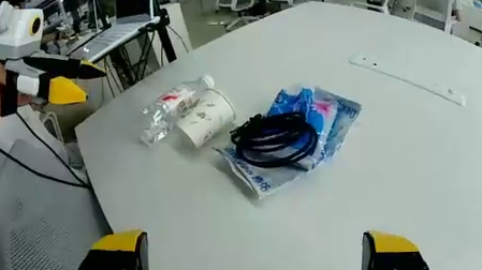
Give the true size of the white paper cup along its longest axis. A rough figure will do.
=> Approximately 82 millimetres.
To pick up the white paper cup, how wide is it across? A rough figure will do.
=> Approximately 48 millimetres.
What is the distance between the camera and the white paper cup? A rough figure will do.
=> Approximately 328 millimetres.
